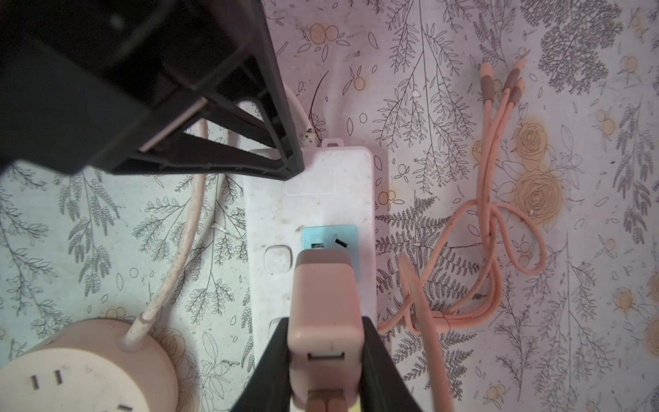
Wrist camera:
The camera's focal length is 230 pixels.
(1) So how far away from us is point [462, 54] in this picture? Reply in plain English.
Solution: Close to 16.9 cm.
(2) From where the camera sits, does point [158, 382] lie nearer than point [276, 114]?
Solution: no
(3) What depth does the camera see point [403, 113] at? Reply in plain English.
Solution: Estimated at 16.8 cm.
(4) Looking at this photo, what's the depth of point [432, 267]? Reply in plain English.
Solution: That's 17.4 cm.
